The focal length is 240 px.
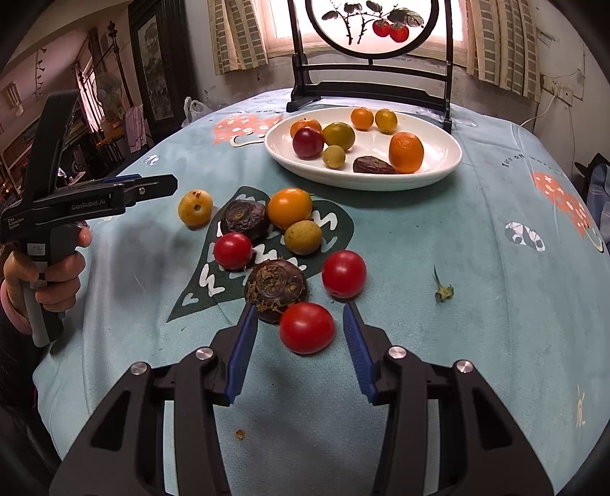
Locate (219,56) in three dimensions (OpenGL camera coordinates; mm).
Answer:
(-451, 1045, -891)

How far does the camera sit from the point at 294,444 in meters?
0.091

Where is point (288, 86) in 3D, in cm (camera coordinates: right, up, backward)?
(-7.7, 88.6, -105.7)

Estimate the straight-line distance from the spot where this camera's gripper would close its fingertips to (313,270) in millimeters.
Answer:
48

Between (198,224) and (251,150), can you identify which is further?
(251,150)

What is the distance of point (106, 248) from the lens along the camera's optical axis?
0.716 ft

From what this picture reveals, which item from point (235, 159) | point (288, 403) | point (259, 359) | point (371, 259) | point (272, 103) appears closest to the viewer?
point (288, 403)

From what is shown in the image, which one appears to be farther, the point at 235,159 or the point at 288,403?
the point at 235,159

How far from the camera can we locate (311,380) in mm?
117

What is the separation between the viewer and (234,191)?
255 mm

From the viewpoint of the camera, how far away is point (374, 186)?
7.57 inches

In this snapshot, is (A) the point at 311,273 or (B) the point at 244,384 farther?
(A) the point at 311,273

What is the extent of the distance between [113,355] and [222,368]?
149mm

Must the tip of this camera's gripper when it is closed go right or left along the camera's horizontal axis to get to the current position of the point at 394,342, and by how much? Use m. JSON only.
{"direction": "right", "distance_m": 0.053}

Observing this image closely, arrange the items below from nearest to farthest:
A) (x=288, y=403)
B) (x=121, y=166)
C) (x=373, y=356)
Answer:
(x=373, y=356) < (x=288, y=403) < (x=121, y=166)

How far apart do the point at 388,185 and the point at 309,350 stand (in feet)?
0.482

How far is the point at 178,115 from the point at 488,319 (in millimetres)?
1768

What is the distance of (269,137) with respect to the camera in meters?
0.278

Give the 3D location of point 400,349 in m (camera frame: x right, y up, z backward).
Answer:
(0.036, -0.037, -0.076)

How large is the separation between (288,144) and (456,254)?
0.251 meters

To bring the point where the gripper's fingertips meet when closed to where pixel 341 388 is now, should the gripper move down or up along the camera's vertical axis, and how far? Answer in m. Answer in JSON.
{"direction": "down", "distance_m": 0.039}

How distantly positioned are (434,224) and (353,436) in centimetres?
17.5

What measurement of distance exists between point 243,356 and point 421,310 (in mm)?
111

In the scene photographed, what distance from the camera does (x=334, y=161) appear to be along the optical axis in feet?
0.775

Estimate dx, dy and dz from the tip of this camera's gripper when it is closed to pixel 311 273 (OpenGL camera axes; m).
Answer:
(0.006, 0.019, -0.041)

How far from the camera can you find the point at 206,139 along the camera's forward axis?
39.5cm

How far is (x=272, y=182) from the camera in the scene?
25.3 cm
